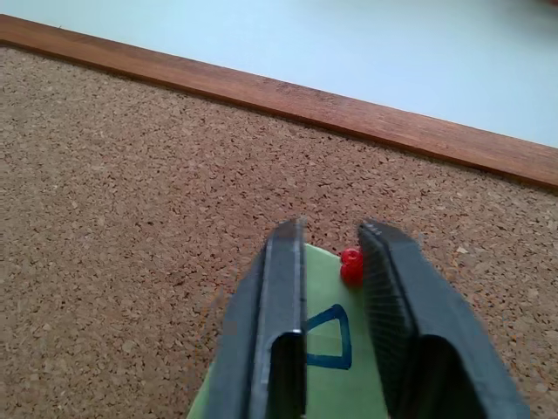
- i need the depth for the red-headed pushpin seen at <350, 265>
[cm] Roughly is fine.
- In camera coordinates, the red-headed pushpin seen at <350, 265> has a depth of 10cm.
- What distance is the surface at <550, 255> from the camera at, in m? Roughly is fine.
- The range from the camera to the surface at <550, 255> is 0.11m.
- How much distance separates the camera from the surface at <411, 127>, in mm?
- The surface at <411, 127> appears at a camera distance of 133mm.
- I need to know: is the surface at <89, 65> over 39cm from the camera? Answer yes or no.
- no
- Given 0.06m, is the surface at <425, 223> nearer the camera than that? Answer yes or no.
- no
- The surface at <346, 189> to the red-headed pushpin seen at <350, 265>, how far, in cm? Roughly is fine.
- The straight-line distance between the surface at <346, 189> and the red-headed pushpin seen at <350, 265> is 3cm.
